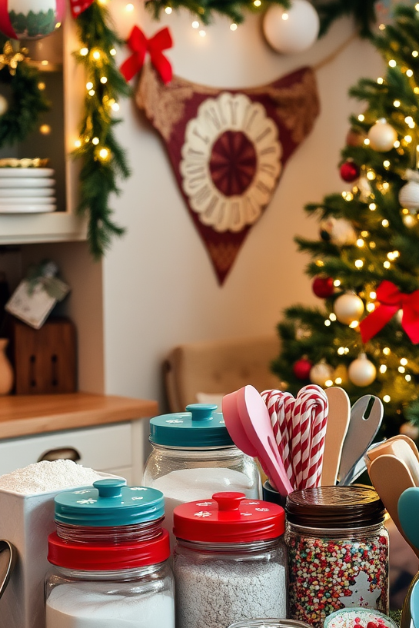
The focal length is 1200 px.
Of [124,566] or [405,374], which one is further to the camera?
[405,374]

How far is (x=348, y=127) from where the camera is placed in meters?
4.60

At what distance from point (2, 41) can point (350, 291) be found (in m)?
1.23

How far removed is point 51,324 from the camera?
390 centimetres

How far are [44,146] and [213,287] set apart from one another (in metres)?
0.85

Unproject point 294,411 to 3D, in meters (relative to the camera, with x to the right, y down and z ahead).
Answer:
(0.09, 0.11, 1.34)

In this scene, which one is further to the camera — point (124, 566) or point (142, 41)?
point (142, 41)

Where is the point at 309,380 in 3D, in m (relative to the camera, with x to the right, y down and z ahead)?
(0.29, 0.19, 3.43)

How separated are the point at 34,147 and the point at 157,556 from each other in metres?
2.58

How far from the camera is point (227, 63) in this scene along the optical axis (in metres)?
4.17

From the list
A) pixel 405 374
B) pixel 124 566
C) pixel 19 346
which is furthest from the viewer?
pixel 19 346

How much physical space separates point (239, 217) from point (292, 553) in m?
3.05

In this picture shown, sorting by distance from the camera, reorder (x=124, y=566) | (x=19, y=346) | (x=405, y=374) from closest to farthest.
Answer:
1. (x=124, y=566)
2. (x=405, y=374)
3. (x=19, y=346)

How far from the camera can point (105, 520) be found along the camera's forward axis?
1.21 metres

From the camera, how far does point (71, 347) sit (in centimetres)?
394

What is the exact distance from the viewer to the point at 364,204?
338cm

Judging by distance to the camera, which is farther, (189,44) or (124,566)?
(189,44)

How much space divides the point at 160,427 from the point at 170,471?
0.05 metres

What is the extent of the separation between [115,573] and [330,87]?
140 inches

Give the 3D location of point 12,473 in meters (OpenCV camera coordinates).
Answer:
(-0.23, 0.19, 1.40)

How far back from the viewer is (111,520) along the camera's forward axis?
1.21 metres

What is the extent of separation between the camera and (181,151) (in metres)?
4.03

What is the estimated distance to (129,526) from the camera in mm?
1211
